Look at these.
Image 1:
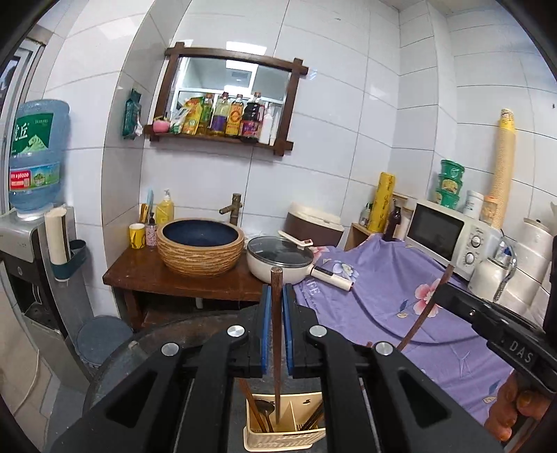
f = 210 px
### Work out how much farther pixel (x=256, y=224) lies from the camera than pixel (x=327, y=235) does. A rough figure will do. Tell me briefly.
Approximately 0.16m.

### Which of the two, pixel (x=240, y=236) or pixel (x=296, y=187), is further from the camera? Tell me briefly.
My answer is pixel (x=296, y=187).

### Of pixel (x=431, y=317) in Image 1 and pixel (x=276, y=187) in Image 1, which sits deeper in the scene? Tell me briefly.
That would be pixel (x=276, y=187) in Image 1.

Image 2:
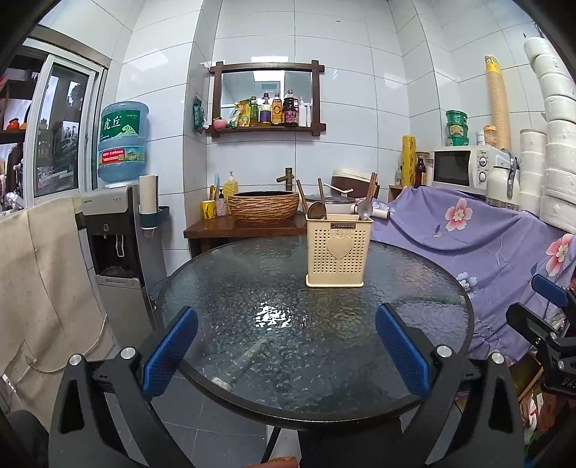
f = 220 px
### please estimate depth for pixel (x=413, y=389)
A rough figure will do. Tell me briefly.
Pixel (x=413, y=389) sits about 0.06m away.

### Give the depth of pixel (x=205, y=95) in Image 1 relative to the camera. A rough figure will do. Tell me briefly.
It's 0.89m away.

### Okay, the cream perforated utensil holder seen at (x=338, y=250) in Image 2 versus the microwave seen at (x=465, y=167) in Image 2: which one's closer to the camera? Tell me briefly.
That would be the cream perforated utensil holder.

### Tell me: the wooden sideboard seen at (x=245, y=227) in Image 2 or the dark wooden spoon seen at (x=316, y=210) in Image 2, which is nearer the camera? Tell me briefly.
Pretty sure it's the dark wooden spoon.

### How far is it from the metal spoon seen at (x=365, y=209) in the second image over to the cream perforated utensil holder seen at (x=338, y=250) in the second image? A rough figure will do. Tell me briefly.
0.12m or so.

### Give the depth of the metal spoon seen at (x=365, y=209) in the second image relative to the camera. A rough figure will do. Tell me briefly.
It's roughly 0.49m from the lens.

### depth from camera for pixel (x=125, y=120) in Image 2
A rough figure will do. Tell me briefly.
Depth: 0.68m.

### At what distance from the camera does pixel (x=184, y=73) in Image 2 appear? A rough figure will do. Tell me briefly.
Its depth is about 0.82m.

